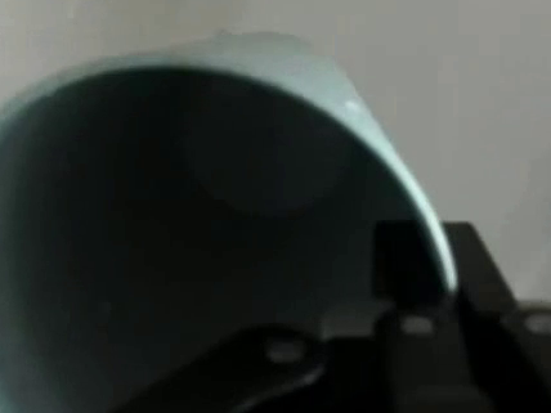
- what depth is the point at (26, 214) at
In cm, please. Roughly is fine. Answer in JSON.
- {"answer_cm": 17}
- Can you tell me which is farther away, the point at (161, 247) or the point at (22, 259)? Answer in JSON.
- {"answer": "point at (161, 247)"}
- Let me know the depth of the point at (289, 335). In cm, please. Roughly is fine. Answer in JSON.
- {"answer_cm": 12}
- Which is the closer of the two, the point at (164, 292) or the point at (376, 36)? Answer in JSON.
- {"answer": "point at (164, 292)"}
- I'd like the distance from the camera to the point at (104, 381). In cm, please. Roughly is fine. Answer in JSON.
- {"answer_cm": 18}
